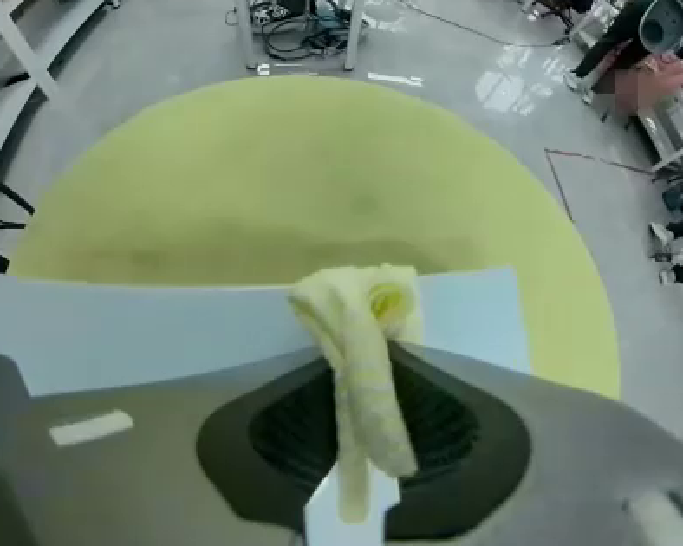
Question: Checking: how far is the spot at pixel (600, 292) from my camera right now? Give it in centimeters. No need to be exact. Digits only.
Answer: 21

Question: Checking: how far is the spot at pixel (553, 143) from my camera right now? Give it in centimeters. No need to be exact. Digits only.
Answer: 117

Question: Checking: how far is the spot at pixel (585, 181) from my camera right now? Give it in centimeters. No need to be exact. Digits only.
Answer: 114

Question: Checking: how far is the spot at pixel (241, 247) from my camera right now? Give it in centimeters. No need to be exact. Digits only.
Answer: 18

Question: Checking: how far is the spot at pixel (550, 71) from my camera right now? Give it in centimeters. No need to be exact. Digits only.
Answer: 136

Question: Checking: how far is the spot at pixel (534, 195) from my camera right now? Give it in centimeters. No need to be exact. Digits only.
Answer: 21

